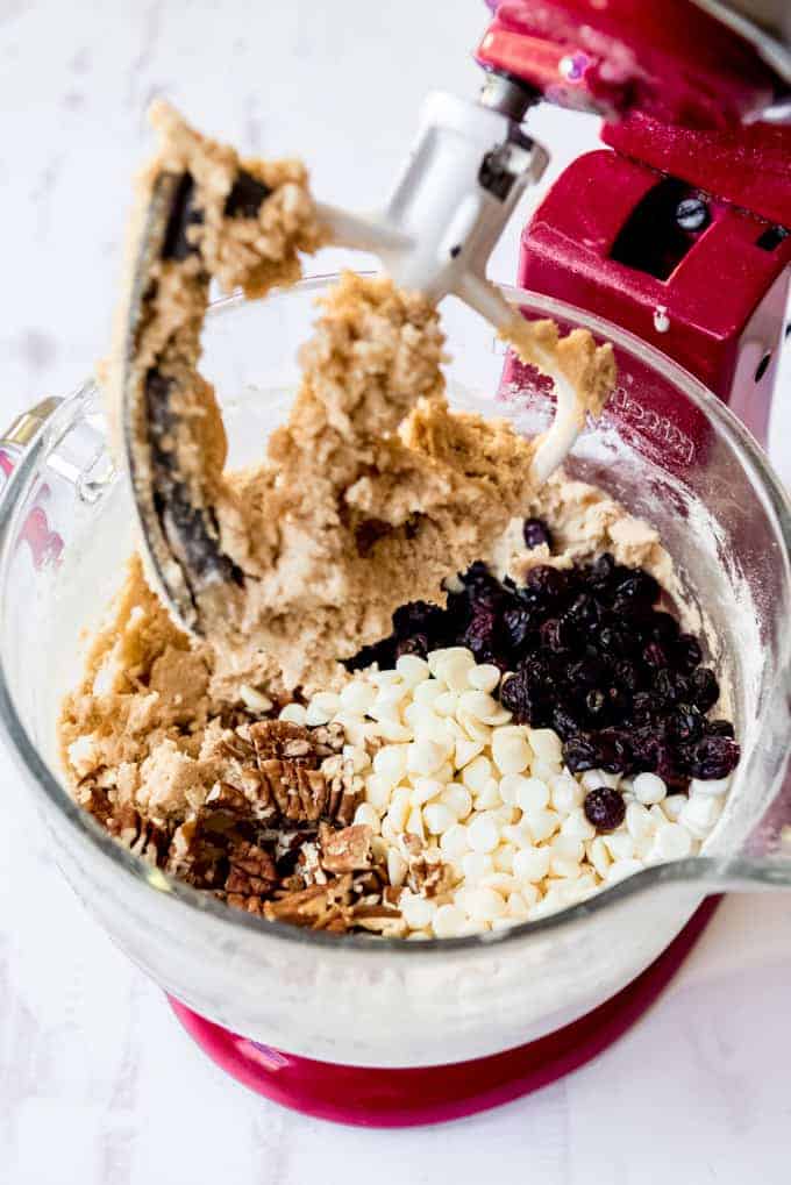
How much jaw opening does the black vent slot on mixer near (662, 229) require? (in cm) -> 2.5 cm
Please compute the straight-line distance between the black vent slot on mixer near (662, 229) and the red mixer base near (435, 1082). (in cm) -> 31.1 cm
